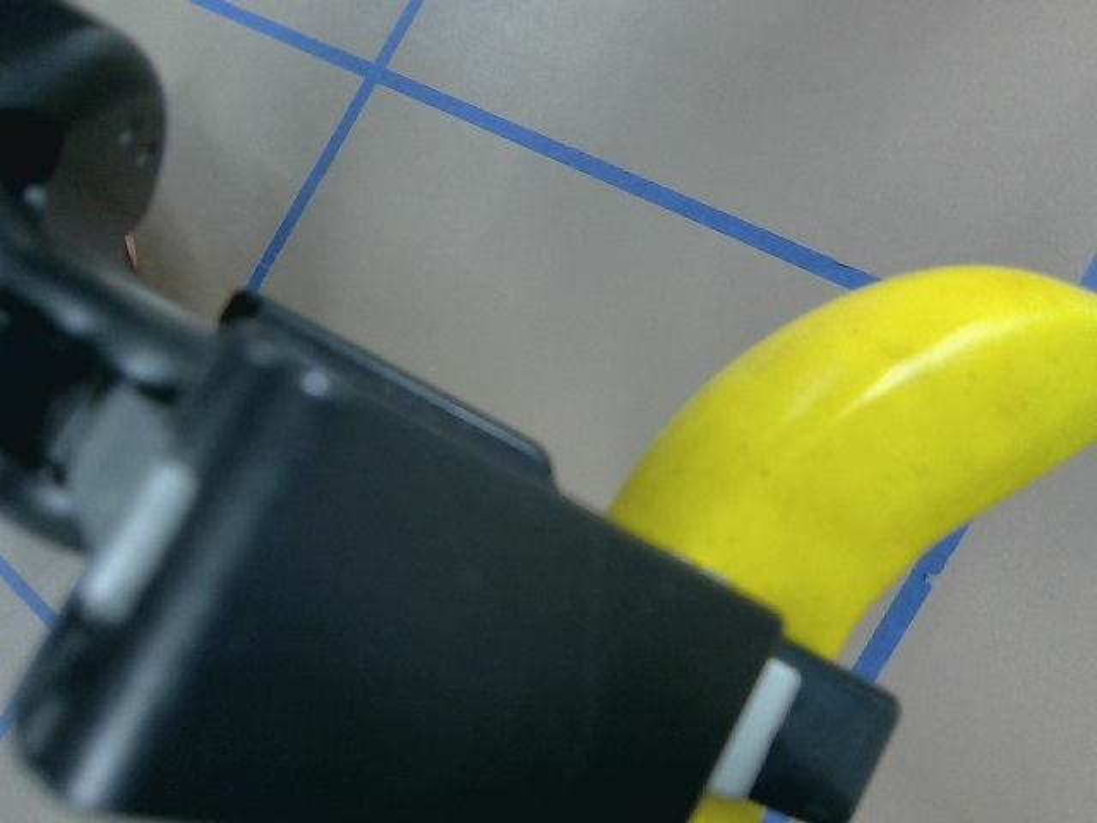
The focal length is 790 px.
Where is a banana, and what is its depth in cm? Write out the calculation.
Location: (912, 402)
Edges: (787, 327), (954, 528)
Span in the image = √((954 - 787)² + (528 - 327)²) = 261 px
Real span ≈ 3.8 cm
Depth = focal length × real span / span in the image = 790 × 3.8 / 261 = 11.5 cm
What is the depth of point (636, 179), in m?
0.413
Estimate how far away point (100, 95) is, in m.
0.118
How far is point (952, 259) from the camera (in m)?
0.353
